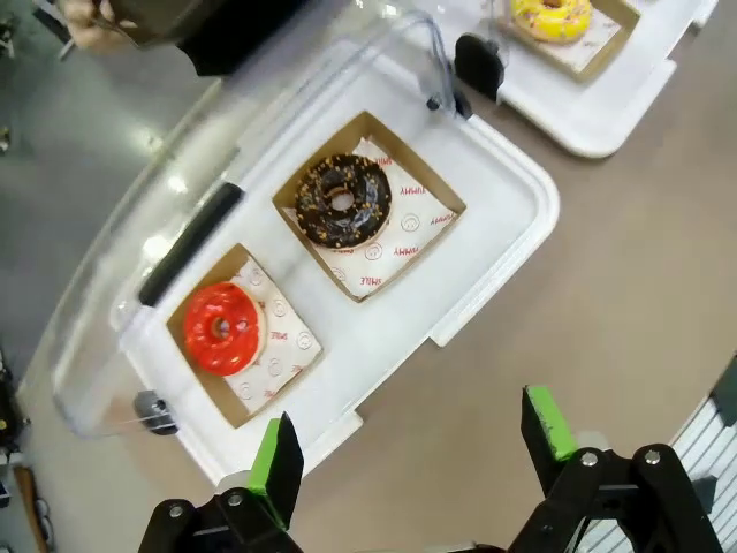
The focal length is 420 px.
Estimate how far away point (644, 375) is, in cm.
36.2
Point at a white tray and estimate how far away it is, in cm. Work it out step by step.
Pixel: (370, 336)
Edge pixels: (245, 199), (408, 355)
Apparent size = √((408 - 245)² + (355 - 199)²) = 226 px
Physical size ≈ 22.6 cm
Distance = focal length × physical size / apparent size = 420 × 22.6 / 226 = 42.0 cm
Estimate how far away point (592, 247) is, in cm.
38.9
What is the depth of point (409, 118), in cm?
40.7
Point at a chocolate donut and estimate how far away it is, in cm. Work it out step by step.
Pixel: (336, 229)
Edge pixels: (296, 201), (390, 201)
Apparent size = 390 - 296 = 94 px
Physical size ≈ 8.8 cm
Distance = focal length × physical size / apparent size = 420 × 8.8 / 94 = 39.3 cm
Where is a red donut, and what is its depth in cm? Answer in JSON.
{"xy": [223, 322], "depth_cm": 37.8}
